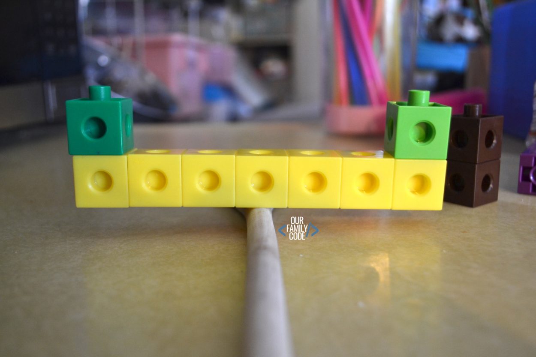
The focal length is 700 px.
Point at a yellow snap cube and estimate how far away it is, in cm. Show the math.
Location: (261, 178)
Edges: (261, 149), (261, 206)
Size in the image = 206 - 149 = 57 px
Physical size ≈ 2.1 cm
Distance = focal length · physical size / size in the image = 700 · 2.1 / 57 = 25.8 cm
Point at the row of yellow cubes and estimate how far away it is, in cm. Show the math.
Location: (260, 178)
Edges: (75, 178), (443, 181)
Size in the image = √((443 - 75)² + (181 - 178)²) = 368 px
Physical size ≈ 13.5 cm
Distance = focal length · physical size / size in the image = 700 · 13.5 / 368 = 25.7 cm
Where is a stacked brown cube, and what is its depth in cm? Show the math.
Location: (473, 157)
Edges: (469, 205), (478, 104)
Size in the image = √((478 - 469)² + (205 - 104)²) = 101 px
Physical size ≈ 4.2 cm
Distance = focal length · physical size / size in the image = 700 · 4.2 / 101 = 29.1 cm
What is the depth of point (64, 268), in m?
0.228
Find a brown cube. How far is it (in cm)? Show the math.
Location: (475, 136)
Edges: (458, 160), (489, 115)
Size in the image = √((489 - 458)² + (160 - 115)²) = 55 px
Physical size ≈ 2.2 cm
Distance = focal length · physical size / size in the image = 700 · 2.2 / 55 = 28.0 cm
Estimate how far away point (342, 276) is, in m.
0.221
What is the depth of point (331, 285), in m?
0.216
